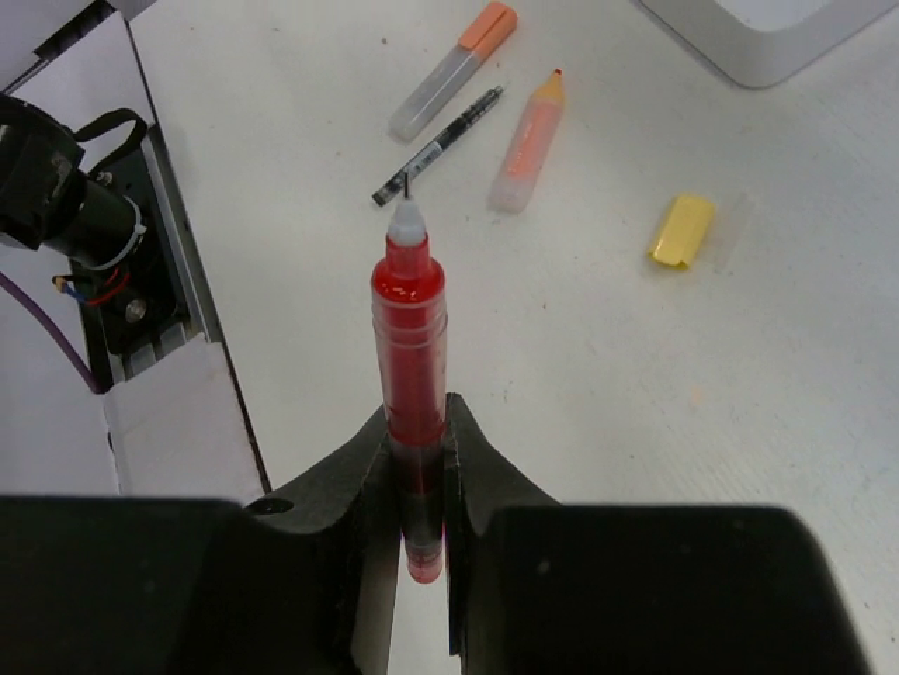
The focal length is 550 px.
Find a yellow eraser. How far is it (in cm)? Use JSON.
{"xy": [691, 211], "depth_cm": 29.3}
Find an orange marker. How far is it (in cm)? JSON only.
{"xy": [513, 186], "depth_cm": 33.8}
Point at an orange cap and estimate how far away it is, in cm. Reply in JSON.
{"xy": [497, 21], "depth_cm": 38.0}
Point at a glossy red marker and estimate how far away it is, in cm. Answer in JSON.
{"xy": [408, 280], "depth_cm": 6.7}
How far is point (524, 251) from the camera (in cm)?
33.5
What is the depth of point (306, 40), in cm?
46.3
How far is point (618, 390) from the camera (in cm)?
29.2
